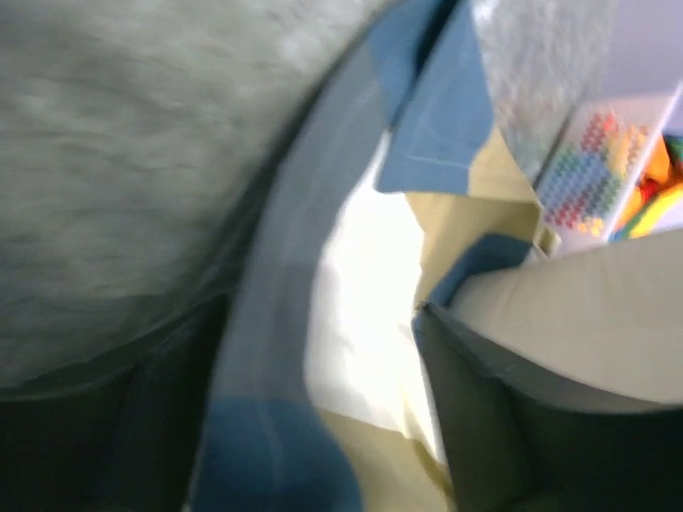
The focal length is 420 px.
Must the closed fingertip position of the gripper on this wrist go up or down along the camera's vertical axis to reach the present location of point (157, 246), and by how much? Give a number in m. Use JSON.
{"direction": "up", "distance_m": 0.021}

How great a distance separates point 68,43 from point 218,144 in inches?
1.87

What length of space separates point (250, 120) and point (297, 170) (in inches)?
0.97

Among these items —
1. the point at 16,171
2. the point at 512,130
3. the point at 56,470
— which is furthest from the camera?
the point at 512,130

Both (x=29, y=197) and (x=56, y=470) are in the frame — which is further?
(x=29, y=197)

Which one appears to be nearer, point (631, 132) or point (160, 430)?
point (160, 430)

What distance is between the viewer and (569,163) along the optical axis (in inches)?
21.02

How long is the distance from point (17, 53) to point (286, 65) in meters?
0.077

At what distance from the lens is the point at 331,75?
6.29 inches

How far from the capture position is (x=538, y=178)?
550mm

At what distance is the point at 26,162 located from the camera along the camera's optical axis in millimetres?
92

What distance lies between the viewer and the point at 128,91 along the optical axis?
103 mm

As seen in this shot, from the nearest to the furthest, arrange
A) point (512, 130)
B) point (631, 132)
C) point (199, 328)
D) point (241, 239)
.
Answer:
point (199, 328), point (241, 239), point (512, 130), point (631, 132)

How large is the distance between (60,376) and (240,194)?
0.275 feet

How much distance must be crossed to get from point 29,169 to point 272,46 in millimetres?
79

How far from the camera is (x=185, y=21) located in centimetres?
10.8

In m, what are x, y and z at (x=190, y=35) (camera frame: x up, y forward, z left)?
(0.060, 0.110, 0.040)

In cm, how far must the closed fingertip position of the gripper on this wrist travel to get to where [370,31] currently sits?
11.1

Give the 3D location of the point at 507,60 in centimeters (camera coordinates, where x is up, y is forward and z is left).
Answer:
(14.4, 30.0, -12.1)

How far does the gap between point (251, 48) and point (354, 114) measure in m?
0.056

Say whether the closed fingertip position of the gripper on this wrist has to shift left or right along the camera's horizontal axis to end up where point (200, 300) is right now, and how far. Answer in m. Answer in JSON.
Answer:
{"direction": "left", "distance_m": 0.045}

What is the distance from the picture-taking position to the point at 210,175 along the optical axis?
0.134 m

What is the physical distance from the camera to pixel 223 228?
14.7cm

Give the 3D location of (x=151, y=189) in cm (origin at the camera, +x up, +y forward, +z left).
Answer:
(2.0, 11.9, 5.4)

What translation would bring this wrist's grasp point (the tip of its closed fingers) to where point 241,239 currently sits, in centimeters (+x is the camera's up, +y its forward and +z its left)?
(2.5, 0.7, 3.1)

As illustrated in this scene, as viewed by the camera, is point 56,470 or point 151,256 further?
point 151,256

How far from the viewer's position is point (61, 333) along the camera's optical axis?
0.114 metres
